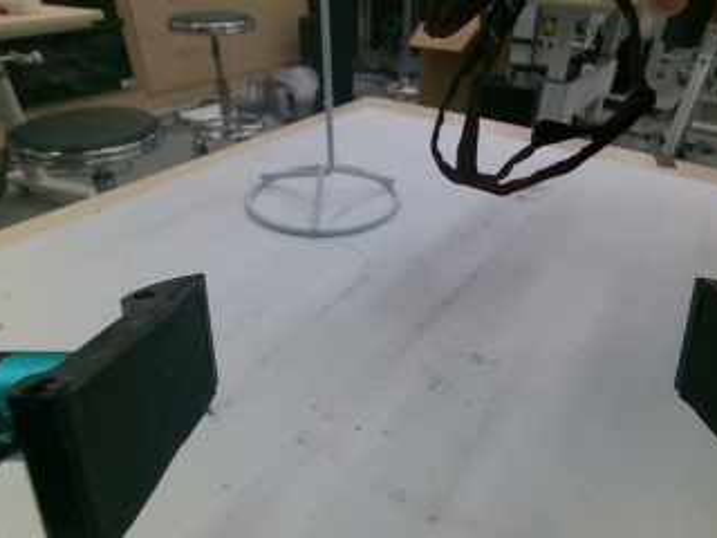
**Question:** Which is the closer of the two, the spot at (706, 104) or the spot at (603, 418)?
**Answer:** The spot at (603, 418)

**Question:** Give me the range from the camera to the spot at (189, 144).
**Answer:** ~224.6cm

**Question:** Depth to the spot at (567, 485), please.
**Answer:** ~20.8cm

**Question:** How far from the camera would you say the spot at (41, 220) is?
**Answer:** ~45.0cm

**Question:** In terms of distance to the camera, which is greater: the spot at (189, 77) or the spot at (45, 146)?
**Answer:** The spot at (189, 77)

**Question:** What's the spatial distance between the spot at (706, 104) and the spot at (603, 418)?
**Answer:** ~371.7cm

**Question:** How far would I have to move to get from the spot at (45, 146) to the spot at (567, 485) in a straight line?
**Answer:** ~119.2cm

